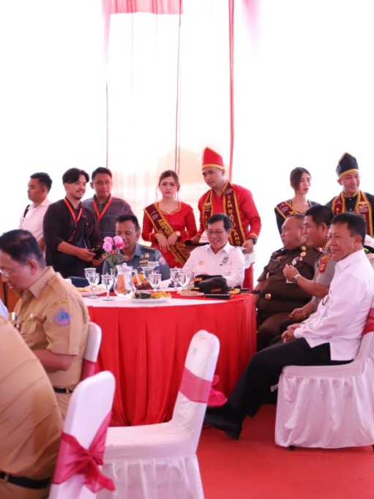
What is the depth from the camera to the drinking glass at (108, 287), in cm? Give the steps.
Opposite edges: (107, 273), (108, 299)
Real size across the line of sight ≈ 15.4 cm
Size in pixels = sqrt((108 - 107)^2 + (299 - 273)^2) = 26 px
Focal length ≈ 830 px
Distance = focal length * real size / size in pixels = 830 * 15.4 / 26 = 491.6 cm
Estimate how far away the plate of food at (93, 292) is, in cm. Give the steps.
Opposite edges: (79, 292), (107, 291)
Real size across the line of sight ≈ 17.1 cm
Size in pixels = sqrt((107 - 79)^2 + (292 - 291)^2) = 28 px
Distance = focal length * real size / size in pixels = 830 * 17.1 / 28 = 506.9 cm
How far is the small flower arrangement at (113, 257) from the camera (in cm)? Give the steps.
Opposite edges: (111, 237), (111, 273)
Real size across the line of sight ≈ 23.4 cm
Size in pixels = 273 - 237 = 36 px
Distance = focal length * real size / size in pixels = 830 * 23.4 / 36 = 539.5 cm
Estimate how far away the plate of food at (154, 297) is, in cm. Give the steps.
Opposite edges: (131, 296), (171, 296)
Real size across the line of sight ≈ 23.1 cm
Size in pixels = 171 - 131 = 40 px
Distance = focal length * real size / size in pixels = 830 * 23.1 / 40 = 479.3 cm
